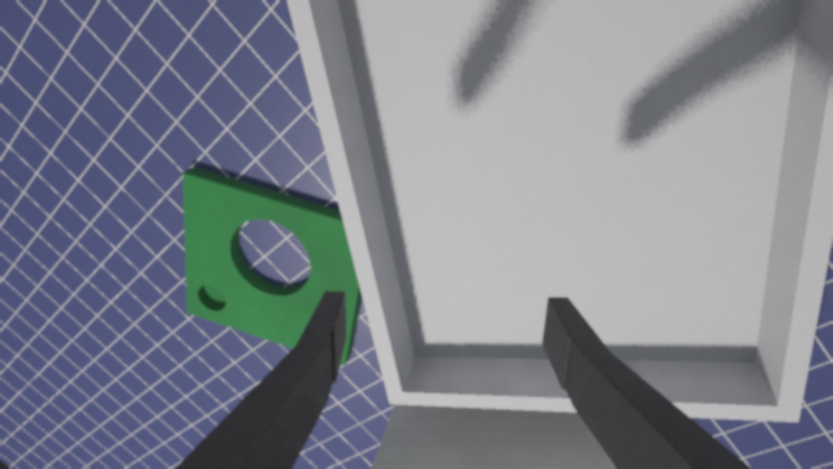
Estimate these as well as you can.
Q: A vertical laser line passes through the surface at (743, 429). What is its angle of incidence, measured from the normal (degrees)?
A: Approx. 0 deg.
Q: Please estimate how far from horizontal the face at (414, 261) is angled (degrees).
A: Approx. 0 deg.
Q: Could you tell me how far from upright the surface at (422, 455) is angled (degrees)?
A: Approx. 0 deg.
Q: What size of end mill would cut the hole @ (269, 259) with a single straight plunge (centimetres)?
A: Approx. 4 cm.
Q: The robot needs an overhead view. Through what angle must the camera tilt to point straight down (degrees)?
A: Approx. 30 deg.
